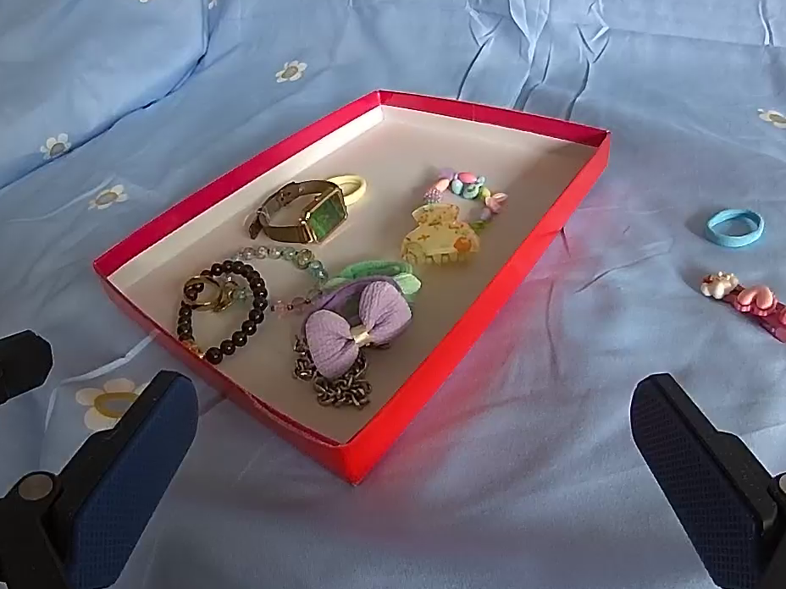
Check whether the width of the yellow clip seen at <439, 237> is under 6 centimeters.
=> Yes
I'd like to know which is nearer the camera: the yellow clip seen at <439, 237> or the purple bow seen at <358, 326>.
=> The purple bow, by the look of it.
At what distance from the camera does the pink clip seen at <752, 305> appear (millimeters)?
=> Around 209 millimeters.
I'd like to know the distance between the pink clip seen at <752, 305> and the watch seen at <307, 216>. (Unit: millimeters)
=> They're about 246 millimeters apart.
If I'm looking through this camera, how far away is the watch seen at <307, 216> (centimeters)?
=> Around 30.2 centimeters.
